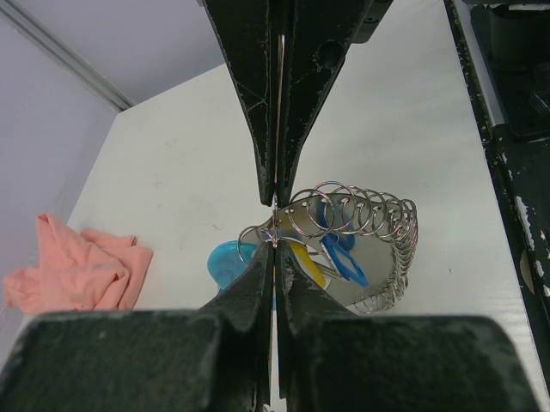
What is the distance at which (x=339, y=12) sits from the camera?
8.6 centimetres

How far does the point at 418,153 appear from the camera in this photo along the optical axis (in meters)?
0.335

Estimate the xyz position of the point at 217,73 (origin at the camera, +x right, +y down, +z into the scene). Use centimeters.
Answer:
(-11.9, -25.2, 63.6)

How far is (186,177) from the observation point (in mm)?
518

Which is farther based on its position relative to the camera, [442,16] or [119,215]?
[119,215]

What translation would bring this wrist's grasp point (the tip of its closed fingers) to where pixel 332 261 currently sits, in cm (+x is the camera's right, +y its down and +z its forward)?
(2.8, 0.8, 1.5)

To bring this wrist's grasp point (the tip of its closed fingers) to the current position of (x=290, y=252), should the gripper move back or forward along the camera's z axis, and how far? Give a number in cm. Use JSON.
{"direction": "back", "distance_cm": 2.2}

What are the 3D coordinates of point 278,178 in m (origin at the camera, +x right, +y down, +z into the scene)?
(-0.001, -0.011, 0.141)

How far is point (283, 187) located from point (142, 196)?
1.538 ft

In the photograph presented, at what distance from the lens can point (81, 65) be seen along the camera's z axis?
0.735 meters

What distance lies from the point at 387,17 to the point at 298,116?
0.442m

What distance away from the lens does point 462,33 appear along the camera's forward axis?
38.5 centimetres

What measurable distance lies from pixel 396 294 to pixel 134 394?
0.257 meters

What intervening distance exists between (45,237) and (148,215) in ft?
0.505

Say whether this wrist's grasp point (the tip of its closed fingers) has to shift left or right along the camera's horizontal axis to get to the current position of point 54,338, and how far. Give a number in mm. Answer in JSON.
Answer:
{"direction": "left", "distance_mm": 19}

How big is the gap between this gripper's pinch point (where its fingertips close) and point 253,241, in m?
0.023

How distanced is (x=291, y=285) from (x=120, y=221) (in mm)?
526

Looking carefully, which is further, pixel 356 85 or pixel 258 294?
pixel 356 85

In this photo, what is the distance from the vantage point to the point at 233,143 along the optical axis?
49.9 cm

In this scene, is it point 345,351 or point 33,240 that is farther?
point 33,240

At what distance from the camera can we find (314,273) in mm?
165

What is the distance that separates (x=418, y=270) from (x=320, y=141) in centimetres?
19.9

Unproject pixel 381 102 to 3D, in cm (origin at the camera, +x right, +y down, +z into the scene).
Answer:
(11.9, -12.1, 39.3)

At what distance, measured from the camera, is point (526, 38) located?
284 millimetres

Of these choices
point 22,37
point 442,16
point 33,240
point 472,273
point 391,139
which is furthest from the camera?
point 22,37

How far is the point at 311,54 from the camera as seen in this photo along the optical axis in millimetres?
98

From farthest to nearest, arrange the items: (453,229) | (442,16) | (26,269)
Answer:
1. (26,269)
2. (442,16)
3. (453,229)
